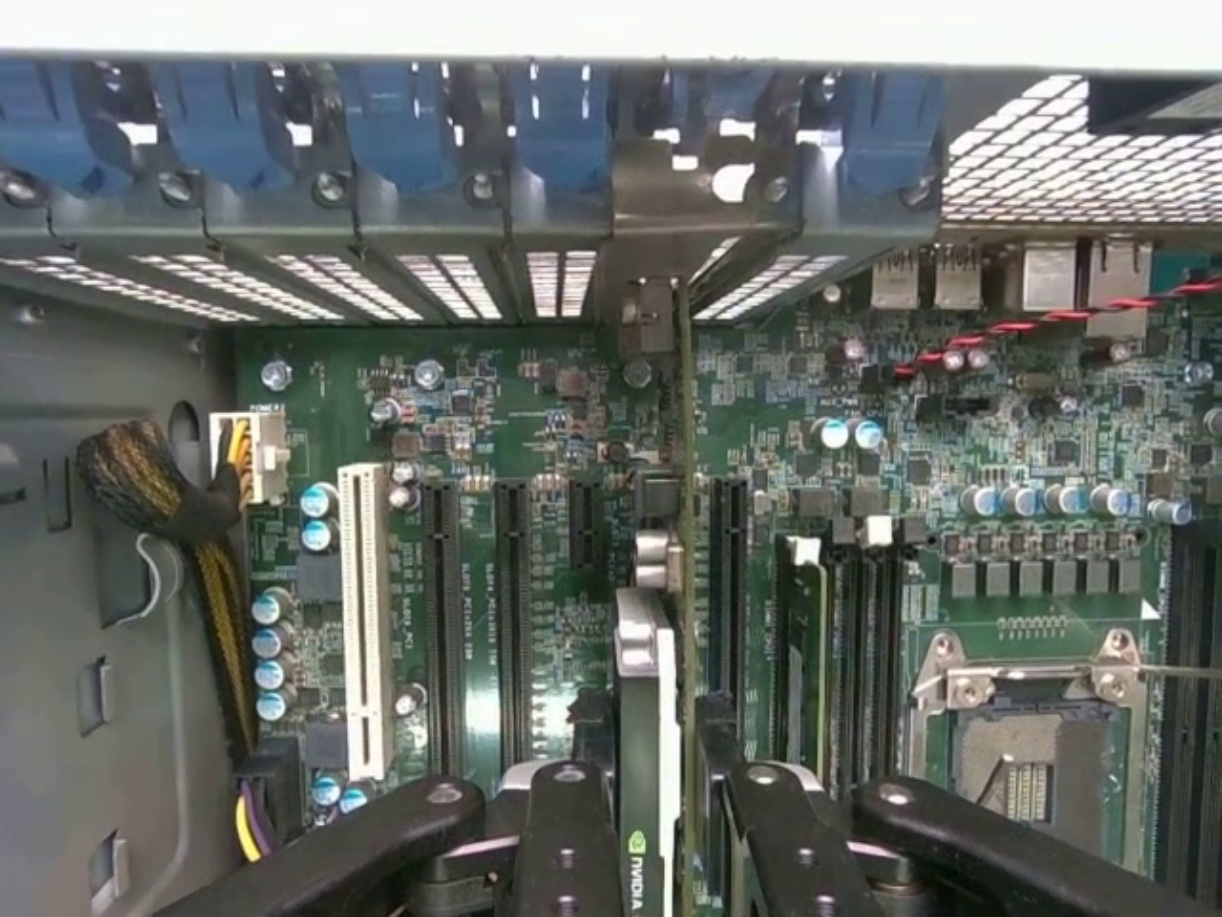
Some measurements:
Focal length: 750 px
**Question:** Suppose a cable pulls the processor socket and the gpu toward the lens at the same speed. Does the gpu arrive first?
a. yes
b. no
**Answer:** a

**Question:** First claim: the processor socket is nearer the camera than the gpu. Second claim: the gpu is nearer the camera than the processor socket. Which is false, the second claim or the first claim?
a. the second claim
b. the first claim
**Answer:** b

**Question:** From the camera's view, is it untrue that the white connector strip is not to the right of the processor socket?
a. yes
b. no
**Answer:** b

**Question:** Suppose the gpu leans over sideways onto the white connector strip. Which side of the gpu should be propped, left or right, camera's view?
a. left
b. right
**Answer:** a

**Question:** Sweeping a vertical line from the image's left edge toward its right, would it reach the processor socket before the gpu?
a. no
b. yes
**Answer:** a

